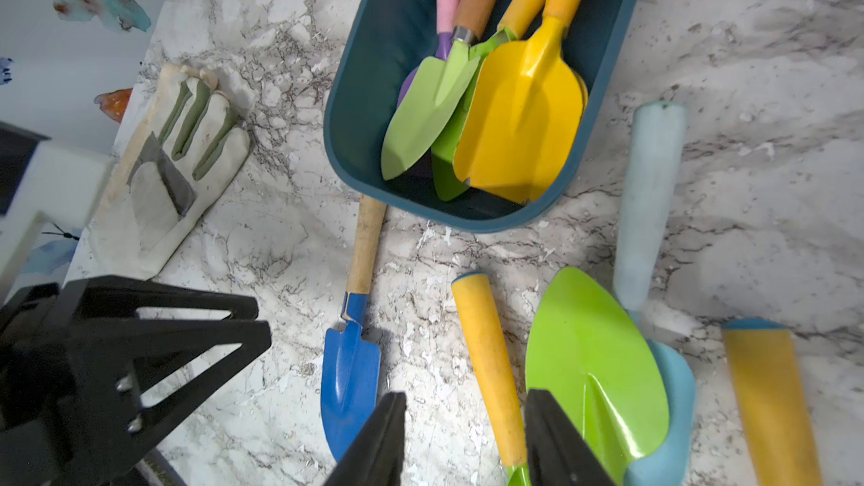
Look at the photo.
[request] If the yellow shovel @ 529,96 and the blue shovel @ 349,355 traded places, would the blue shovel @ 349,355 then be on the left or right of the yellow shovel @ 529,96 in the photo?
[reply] Right.
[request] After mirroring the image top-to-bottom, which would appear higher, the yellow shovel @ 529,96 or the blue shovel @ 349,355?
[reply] The blue shovel.
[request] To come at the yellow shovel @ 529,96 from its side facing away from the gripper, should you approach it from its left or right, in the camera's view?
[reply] Right.
